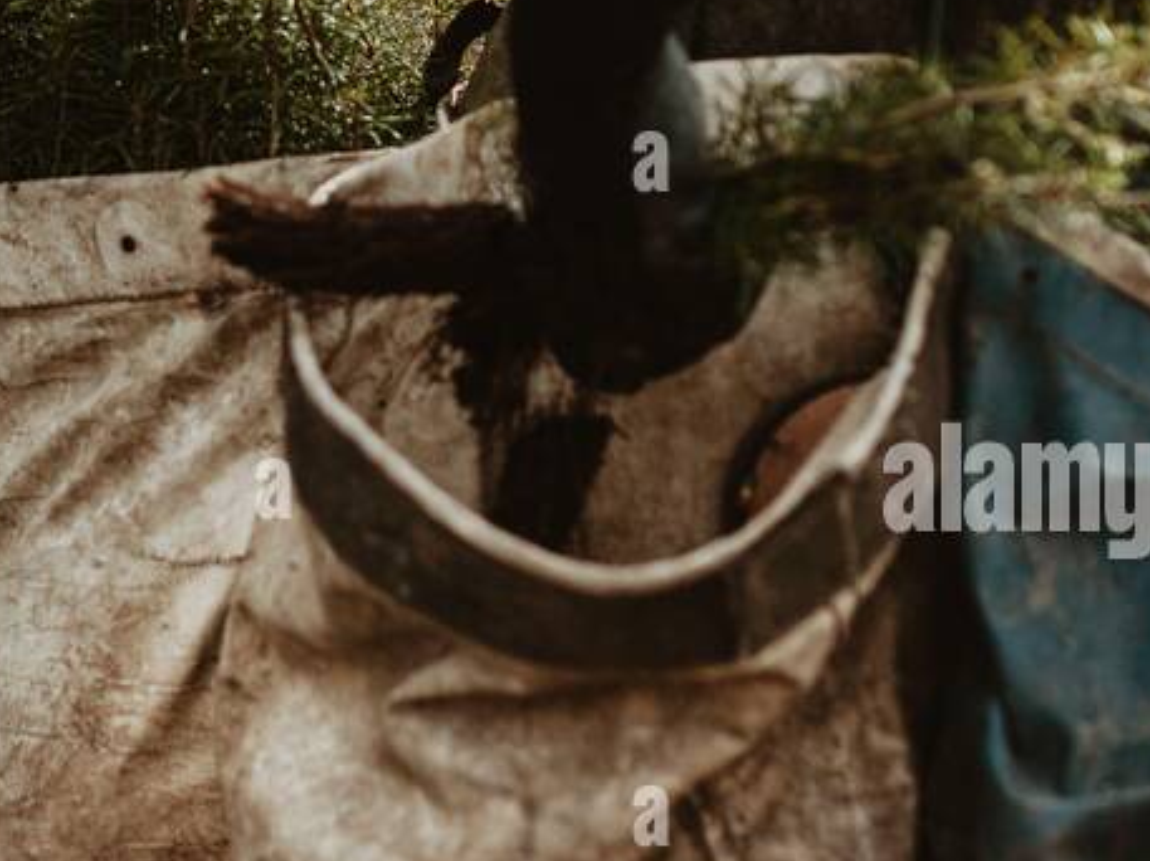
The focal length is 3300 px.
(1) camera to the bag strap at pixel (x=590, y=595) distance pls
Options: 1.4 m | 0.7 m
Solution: 1.4 m
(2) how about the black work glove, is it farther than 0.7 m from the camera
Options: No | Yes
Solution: Yes
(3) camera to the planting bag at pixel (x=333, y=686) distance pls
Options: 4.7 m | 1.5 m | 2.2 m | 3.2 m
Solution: 1.5 m
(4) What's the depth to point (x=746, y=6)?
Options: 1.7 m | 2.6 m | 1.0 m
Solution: 1.7 m
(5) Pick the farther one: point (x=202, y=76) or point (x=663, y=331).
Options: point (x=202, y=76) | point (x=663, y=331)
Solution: point (x=202, y=76)
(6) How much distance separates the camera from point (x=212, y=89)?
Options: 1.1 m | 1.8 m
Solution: 1.8 m
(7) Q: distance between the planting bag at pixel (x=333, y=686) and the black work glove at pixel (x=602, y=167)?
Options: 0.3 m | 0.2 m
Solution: 0.3 m
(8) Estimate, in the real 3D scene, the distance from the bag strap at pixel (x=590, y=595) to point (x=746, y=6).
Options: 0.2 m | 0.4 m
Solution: 0.4 m
